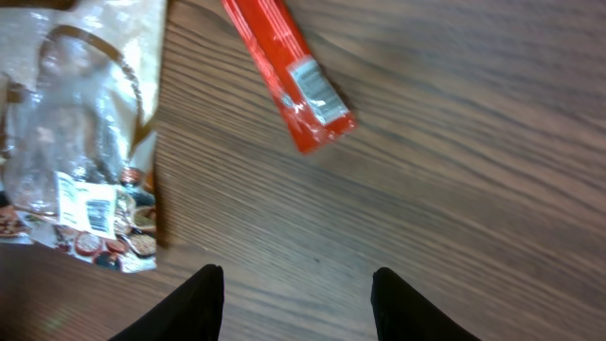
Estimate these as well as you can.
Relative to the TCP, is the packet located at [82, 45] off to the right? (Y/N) N
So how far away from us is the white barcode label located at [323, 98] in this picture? 170 mm
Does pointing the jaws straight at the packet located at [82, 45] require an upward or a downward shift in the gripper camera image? Up
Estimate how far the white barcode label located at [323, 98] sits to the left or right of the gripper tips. Right: 12 mm
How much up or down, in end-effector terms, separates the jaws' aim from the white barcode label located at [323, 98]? Up: 36 mm
